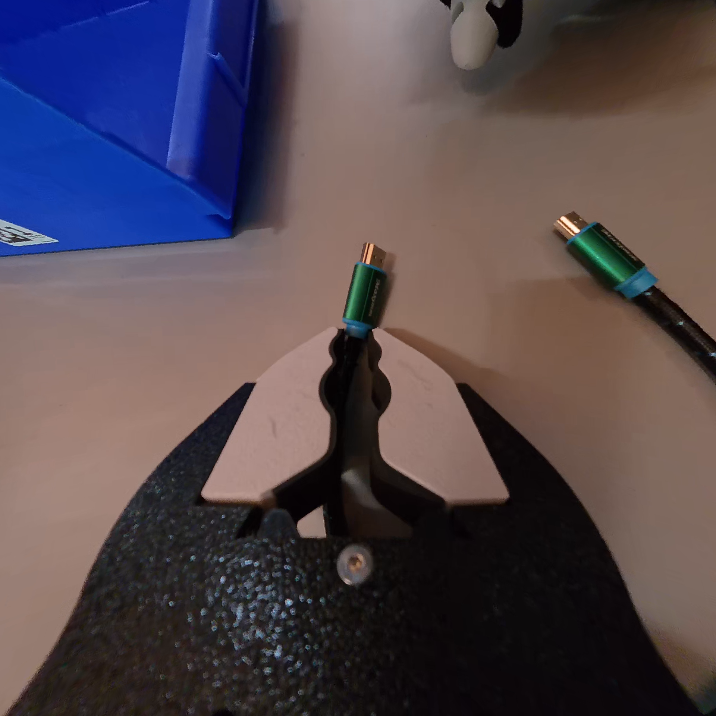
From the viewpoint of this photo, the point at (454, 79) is 6.1 inches away.
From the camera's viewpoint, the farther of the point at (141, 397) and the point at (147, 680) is the point at (141, 397).
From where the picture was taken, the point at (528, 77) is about 5.8 inches away.
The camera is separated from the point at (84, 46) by 8.8 inches.
